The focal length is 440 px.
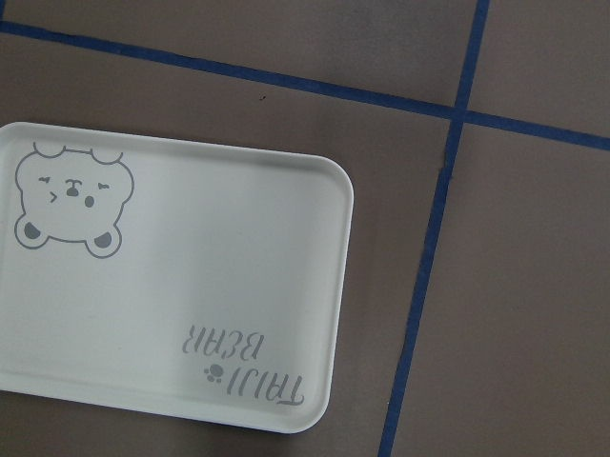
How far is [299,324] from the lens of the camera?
0.361 metres

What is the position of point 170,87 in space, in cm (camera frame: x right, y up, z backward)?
(-11.4, 11.7, -36.9)

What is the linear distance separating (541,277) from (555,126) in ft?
0.403

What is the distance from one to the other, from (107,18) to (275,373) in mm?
330

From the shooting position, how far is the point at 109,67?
0.371m

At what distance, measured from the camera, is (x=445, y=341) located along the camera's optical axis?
357 millimetres

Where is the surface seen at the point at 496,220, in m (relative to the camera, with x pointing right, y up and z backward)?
(0.154, 0.005, -0.357)

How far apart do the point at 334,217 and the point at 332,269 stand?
0.043m

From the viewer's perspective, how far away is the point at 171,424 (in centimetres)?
36.6

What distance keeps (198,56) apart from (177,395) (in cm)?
28.3

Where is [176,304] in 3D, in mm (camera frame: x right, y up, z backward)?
(-107, -64, -366)

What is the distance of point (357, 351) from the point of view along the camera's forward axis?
14.16 inches

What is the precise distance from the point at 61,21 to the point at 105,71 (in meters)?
0.059

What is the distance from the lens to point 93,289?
1.210ft

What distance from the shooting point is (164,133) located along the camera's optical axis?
0.368 meters

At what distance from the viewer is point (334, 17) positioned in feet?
1.193

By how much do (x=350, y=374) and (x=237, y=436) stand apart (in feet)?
0.349

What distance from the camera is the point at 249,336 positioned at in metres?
0.363
